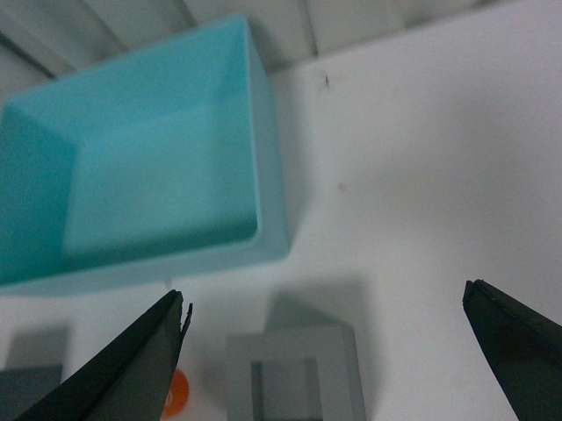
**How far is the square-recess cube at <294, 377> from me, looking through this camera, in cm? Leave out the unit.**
25.8

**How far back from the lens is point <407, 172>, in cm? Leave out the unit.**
34.9

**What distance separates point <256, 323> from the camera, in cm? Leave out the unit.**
34.5

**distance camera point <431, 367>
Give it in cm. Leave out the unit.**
29.0

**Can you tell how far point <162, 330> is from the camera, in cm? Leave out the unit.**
8.6

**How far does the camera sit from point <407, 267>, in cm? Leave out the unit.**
32.1

